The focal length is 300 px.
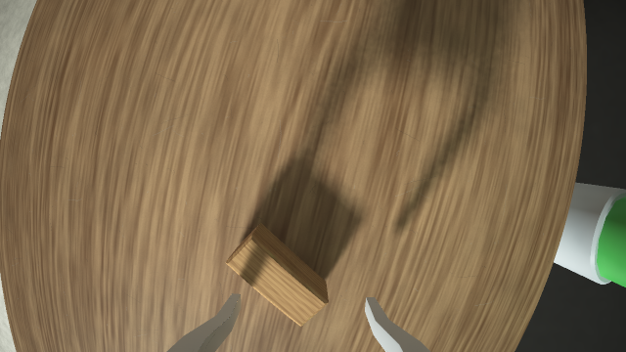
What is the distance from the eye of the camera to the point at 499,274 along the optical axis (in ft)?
0.62

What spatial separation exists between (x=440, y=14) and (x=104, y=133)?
0.25m

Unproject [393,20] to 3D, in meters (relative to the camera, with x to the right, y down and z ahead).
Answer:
(0.053, -0.102, 0.175)

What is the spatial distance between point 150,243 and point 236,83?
123 millimetres

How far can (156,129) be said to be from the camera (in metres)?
0.18

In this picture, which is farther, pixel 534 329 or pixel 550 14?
pixel 534 329

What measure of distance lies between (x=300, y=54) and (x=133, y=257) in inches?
7.09

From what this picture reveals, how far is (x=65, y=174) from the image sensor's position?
0.18 meters

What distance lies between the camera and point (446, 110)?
0.18m

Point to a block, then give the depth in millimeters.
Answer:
(279, 275), 153 millimeters

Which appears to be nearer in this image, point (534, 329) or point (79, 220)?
point (79, 220)

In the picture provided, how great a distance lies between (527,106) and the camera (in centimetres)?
18.0

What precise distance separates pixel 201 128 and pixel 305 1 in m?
0.11

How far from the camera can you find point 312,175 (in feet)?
0.60

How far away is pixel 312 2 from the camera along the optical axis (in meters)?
0.17

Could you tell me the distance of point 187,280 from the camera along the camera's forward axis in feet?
0.61

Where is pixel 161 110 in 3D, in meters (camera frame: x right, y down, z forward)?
(-0.099, -0.042, 0.178)
